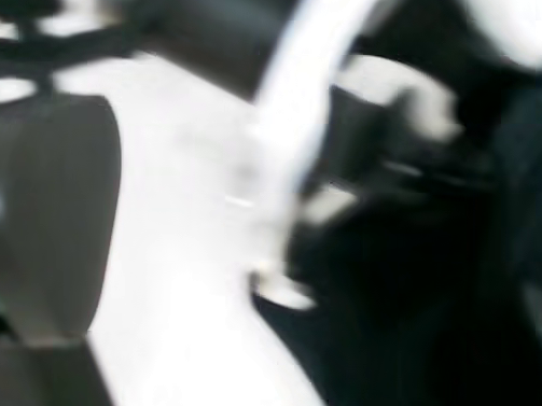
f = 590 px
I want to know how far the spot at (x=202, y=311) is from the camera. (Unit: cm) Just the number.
29.5

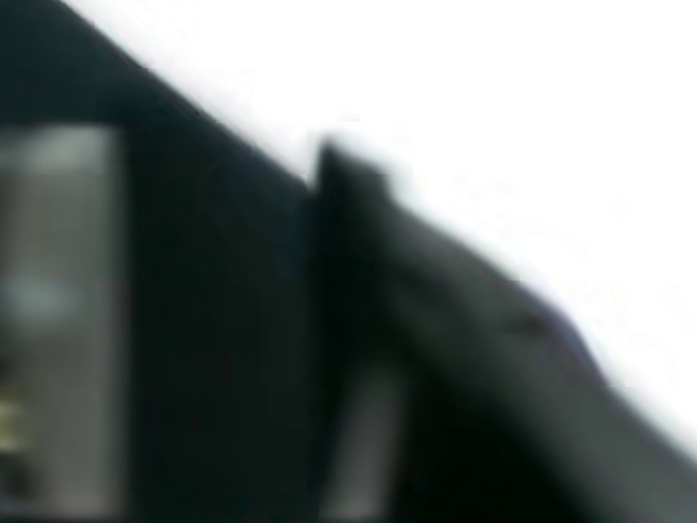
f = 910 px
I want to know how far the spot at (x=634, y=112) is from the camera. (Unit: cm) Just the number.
24.4

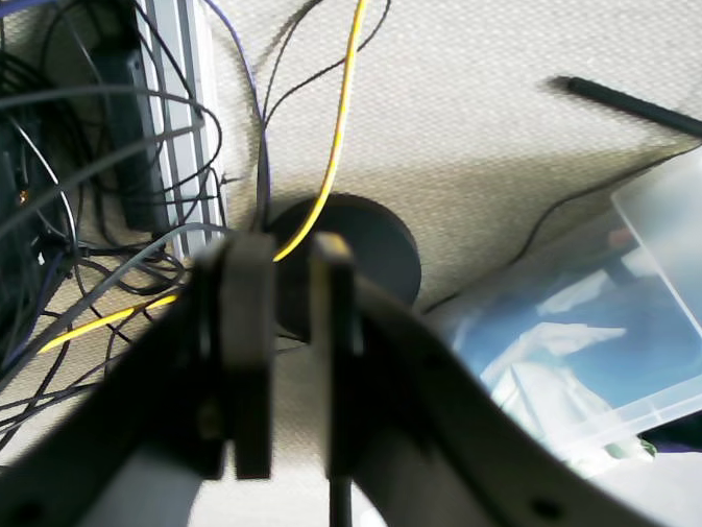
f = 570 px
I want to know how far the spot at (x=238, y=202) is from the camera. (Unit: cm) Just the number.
70.0

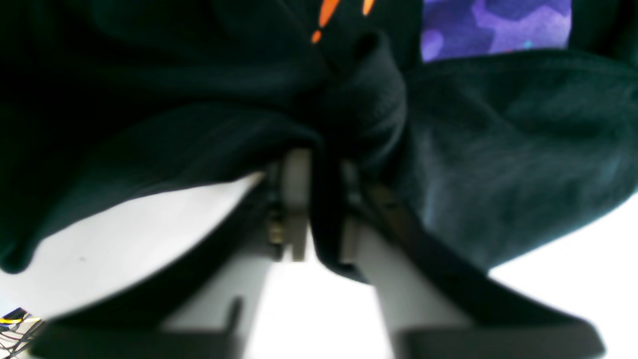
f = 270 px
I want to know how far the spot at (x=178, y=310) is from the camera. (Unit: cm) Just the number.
4.8

